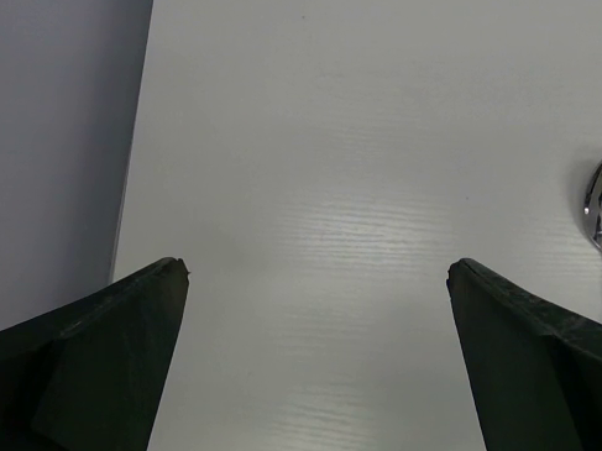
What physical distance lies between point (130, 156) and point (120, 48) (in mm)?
87

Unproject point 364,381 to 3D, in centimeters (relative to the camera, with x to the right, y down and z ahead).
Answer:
(3.9, 9.5, 29.6)

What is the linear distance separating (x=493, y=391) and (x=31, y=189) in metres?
0.353

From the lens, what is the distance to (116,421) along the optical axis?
0.354 ft

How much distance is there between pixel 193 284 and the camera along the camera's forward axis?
32.3cm

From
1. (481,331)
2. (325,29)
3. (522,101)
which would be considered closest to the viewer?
(481,331)

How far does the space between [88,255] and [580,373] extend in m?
0.338

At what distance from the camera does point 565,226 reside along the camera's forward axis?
283 millimetres

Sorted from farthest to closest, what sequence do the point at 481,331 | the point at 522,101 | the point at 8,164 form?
the point at 8,164 > the point at 522,101 > the point at 481,331

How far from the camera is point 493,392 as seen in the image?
10.6 centimetres

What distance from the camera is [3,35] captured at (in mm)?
380

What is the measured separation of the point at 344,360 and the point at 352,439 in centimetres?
4.7

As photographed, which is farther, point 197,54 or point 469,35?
point 197,54

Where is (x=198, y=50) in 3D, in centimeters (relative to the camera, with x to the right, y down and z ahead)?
(-7.3, -12.5, 34.4)

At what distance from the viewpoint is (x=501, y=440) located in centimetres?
10.2

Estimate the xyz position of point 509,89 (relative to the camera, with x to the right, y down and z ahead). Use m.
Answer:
(0.135, -0.088, 0.300)

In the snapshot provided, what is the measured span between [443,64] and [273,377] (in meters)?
0.229

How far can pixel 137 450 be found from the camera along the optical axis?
11.8cm

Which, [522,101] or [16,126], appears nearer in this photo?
[522,101]

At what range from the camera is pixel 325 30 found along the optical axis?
32.9cm

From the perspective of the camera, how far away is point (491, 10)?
308mm

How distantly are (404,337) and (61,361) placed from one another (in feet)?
0.777

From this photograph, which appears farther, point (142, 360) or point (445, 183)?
point (445, 183)
